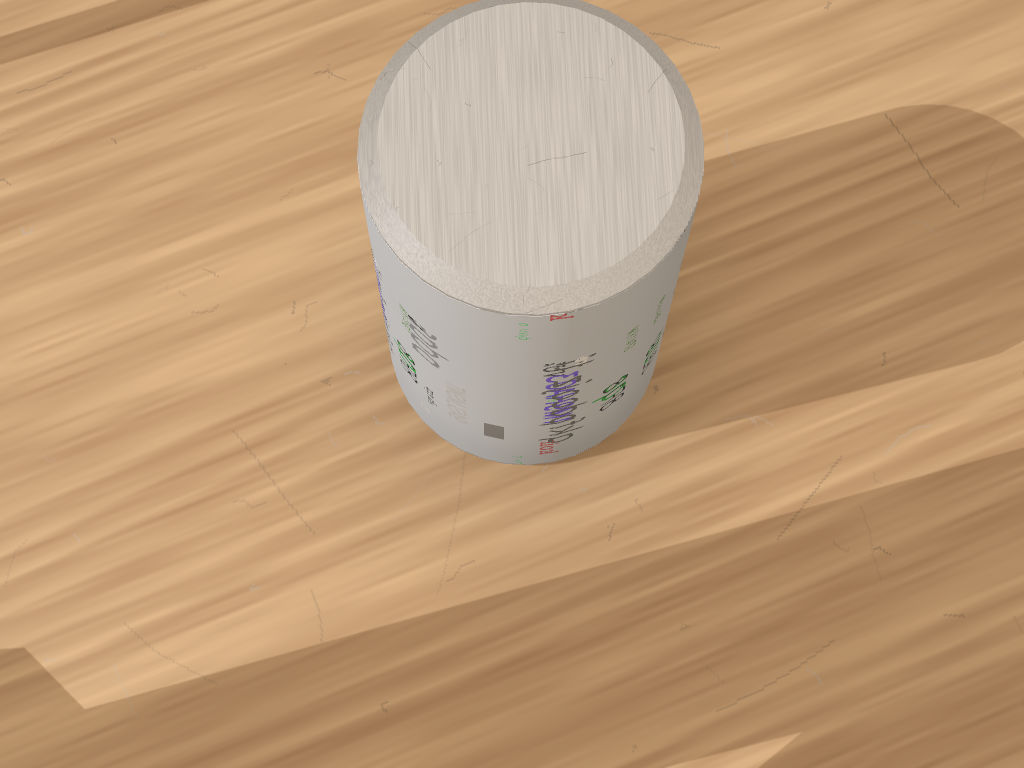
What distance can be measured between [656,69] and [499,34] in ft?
0.101

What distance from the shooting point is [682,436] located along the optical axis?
0.476 meters

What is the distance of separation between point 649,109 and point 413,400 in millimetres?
121

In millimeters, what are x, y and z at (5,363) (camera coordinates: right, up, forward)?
(-125, 5, 480)

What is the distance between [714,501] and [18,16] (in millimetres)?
220

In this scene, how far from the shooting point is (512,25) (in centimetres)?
37.2

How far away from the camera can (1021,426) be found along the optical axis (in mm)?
477

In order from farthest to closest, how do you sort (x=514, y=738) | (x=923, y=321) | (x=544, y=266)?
(x=923, y=321), (x=514, y=738), (x=544, y=266)

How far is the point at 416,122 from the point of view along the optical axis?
0.366m

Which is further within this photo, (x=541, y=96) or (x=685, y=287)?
(x=685, y=287)

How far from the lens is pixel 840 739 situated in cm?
45.5

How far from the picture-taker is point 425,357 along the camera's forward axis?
0.413 meters

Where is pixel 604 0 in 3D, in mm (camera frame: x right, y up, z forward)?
(24, 100, 509)

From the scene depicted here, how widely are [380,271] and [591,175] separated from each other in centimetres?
5.4

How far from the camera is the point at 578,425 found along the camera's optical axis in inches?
17.43

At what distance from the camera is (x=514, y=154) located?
0.365 metres

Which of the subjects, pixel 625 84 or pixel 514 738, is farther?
pixel 514 738
